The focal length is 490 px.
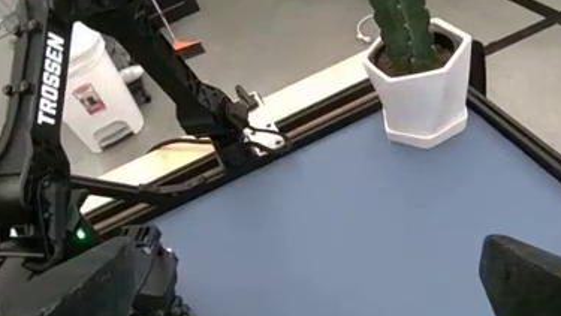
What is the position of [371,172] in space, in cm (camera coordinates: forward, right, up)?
(73.1, 13.6, -2.3)

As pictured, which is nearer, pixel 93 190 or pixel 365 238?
pixel 365 238

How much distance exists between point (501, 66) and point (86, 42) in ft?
6.33

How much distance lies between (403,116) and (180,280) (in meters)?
0.40

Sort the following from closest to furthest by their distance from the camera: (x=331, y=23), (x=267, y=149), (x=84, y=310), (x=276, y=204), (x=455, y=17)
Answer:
(x=84, y=310)
(x=276, y=204)
(x=267, y=149)
(x=455, y=17)
(x=331, y=23)

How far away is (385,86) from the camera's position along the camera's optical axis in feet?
2.21

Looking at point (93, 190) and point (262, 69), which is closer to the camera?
point (93, 190)

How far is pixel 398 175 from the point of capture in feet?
2.33

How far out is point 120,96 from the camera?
253.8 centimetres

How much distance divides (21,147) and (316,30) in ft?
8.60

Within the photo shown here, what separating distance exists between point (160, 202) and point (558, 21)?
2.17 meters

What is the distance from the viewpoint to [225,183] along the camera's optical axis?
0.81 m

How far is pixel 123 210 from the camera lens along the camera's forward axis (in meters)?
0.82

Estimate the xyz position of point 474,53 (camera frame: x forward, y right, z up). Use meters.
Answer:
(0.789, 0.310, 0.167)

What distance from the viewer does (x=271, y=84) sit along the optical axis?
2.61 metres

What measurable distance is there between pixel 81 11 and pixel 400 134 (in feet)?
1.54

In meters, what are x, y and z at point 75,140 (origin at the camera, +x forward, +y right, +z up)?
(2.788, -1.206, 0.105)

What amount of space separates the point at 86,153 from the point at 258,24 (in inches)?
53.96

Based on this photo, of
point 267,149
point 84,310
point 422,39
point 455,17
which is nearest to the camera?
point 84,310

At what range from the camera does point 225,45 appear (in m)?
3.12

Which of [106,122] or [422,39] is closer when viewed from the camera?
[422,39]

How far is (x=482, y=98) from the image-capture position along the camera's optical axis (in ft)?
2.46

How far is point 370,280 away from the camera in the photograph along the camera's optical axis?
59.9 centimetres
